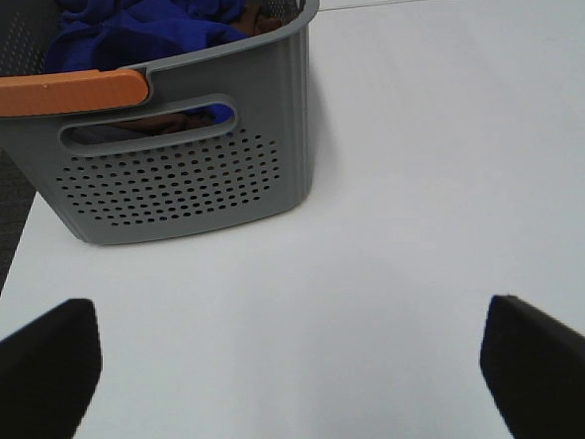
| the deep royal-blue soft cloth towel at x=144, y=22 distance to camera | 53 cm |
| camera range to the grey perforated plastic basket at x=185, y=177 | 39 cm |
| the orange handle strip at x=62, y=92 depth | 30 cm |
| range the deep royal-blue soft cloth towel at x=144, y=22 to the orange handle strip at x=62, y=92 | 27 cm |
